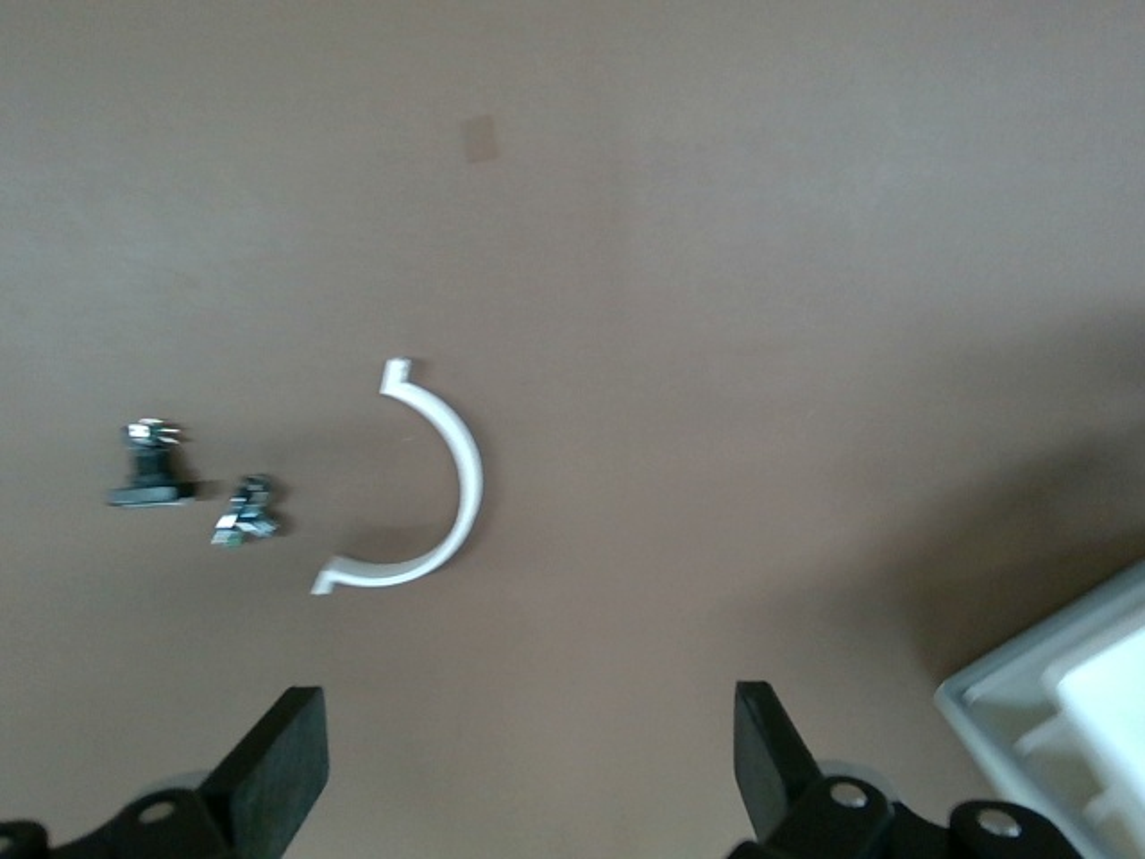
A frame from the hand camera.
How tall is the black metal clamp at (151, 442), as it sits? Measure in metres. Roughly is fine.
0.02m
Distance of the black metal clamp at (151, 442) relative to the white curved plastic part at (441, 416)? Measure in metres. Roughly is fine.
0.22m
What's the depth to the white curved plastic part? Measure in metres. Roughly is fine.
0.52m
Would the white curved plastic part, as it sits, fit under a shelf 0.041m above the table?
yep
